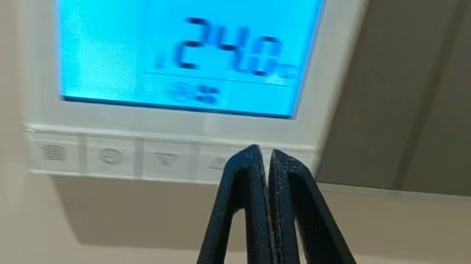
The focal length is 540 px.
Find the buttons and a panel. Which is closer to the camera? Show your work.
Buttons: at (166, 161), depth: about 15.9 cm
Panel: at (197, 9), depth: about 13.4 cm
Comparison: 13.4 < 15.9
Answer: panel
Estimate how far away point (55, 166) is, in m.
0.155
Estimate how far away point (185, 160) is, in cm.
15.9
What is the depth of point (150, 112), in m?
0.149
